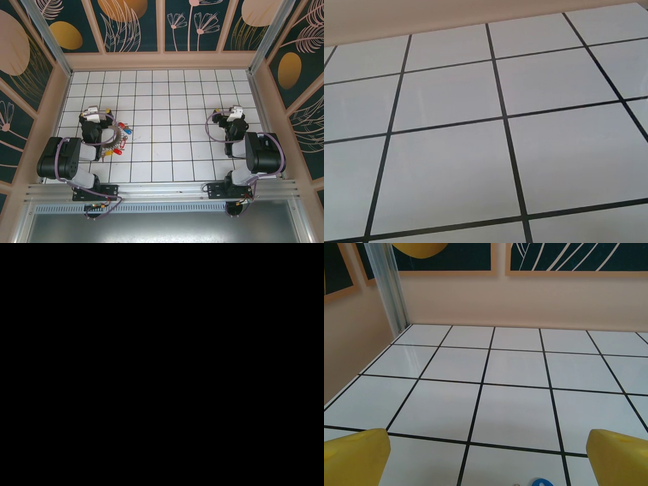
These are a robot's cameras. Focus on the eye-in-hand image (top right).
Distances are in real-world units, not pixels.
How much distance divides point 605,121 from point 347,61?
301 millimetres

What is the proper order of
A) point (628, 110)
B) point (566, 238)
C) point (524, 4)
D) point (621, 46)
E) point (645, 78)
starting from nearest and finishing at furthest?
point (566, 238) → point (628, 110) → point (645, 78) → point (621, 46) → point (524, 4)

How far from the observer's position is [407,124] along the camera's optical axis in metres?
0.295

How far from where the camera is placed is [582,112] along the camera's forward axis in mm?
280

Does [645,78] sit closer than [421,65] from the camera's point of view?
Yes

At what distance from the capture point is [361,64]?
1.281ft

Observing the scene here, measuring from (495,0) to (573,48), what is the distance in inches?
6.07

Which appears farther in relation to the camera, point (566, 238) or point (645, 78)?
point (645, 78)

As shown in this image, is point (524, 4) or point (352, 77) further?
point (524, 4)

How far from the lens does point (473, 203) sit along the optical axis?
222mm

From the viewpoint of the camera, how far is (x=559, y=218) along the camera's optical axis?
205 mm

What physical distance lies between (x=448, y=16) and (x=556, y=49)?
7.07 inches

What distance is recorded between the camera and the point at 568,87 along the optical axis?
12.15 inches

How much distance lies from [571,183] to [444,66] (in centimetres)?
20.1

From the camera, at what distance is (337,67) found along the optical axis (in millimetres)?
394

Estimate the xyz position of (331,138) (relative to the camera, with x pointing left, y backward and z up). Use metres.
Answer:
(0.135, -0.292, -0.015)

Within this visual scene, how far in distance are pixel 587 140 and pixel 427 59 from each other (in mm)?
208

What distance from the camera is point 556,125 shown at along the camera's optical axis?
271mm

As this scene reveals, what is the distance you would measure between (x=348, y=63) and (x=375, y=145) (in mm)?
164

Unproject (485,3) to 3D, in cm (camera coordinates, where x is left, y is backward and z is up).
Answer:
(0.1, -46.3, 16.3)

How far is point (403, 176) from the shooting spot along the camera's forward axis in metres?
0.247

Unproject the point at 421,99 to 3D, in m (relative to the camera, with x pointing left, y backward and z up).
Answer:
(0.061, -0.322, 0.021)

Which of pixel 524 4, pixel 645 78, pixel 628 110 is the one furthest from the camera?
pixel 524 4
